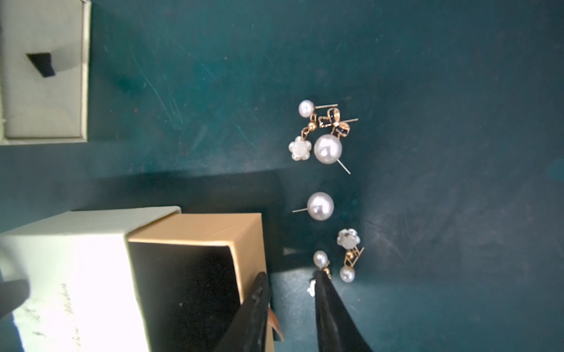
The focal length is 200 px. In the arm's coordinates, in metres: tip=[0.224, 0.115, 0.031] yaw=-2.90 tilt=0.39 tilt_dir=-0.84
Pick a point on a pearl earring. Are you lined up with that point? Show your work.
Pearl earring: pixel (347, 238)
Spot straight below the gripper: (292, 259)
Gap right in the image ≈ 0.032 m
Gap up in the image ≈ 0.016 m
Image right, in the arm's axes = (cos(yaw), sin(yaw)) = (cos(-2.90), sin(-2.90)) = (-0.971, -0.239)
Image up, in the arm's axes = (-sin(yaw), cos(yaw)) = (0.239, -0.971)
Move = gap right * image right + gap up * image up = 0.032 * (-0.971, -0.239) + 0.016 * (0.239, -0.971) = (-0.027, -0.023) m
New position = tip + move = (0.224, 0.115) + (-0.027, -0.023) = (0.197, 0.092) m
Distance to move = sqrt((-0.027)^2 + (-0.023)^2) = 0.035 m
Lined up (within 0.02 m)? 0.035 >= 0.02, so no
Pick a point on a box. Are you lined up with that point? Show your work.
Box: pixel (85, 255)
Spot straight below the gripper: (292, 259)
Gap right in the image ≈ -0.097 m
Gap up in the image ≈ 0.013 m
Image right, in the arm's axes = (cos(yaw), sin(yaw)) = (cos(-2.90), sin(-2.90)) = (-0.971, -0.239)
Image up, in the arm's axes = (-sin(yaw), cos(yaw)) = (0.239, -0.971)
Move = gap right * image right + gap up * image up = -0.097 * (-0.971, -0.239) + 0.013 * (0.239, -0.971) = (0.097, 0.011) m
New position = tip + move = (0.224, 0.115) + (0.097, 0.011) = (0.321, 0.126) m
Distance to move = sqrt(0.097^2 + 0.011^2) = 0.098 m
Lined up (within 0.02 m)? 0.098 >= 0.02, so no
